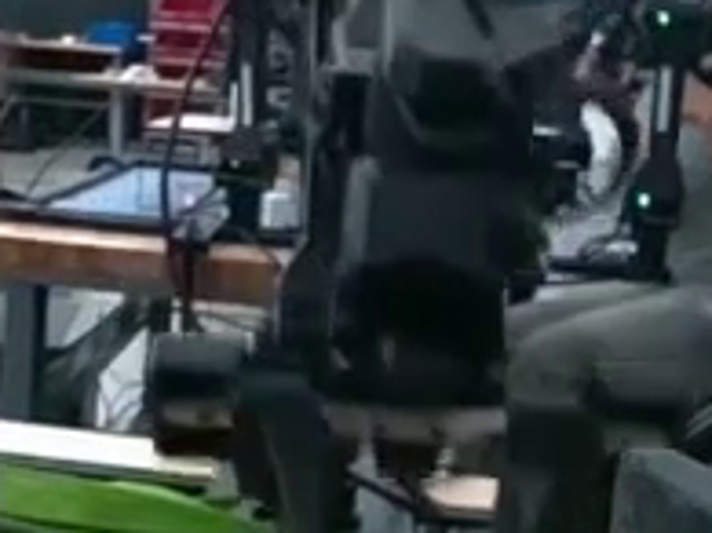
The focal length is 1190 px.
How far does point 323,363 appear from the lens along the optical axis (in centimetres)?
40.7

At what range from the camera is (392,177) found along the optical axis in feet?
1.342

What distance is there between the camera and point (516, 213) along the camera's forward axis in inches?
16.33

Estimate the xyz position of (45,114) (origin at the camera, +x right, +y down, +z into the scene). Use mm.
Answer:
(-1460, -708, 5423)

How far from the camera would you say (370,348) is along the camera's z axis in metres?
0.401

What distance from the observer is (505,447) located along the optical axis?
388 millimetres

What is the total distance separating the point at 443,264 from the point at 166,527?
0.308 m

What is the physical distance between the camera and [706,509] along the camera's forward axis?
0.303 feet

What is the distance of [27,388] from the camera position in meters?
1.858

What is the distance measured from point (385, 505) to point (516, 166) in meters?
0.353

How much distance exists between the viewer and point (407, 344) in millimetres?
402

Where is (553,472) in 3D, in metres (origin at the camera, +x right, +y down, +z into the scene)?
(0.062, 0.067, 0.389)

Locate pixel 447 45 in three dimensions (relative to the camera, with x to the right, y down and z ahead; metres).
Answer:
(0.030, -0.075, 0.412)

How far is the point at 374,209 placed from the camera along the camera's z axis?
15.93 inches
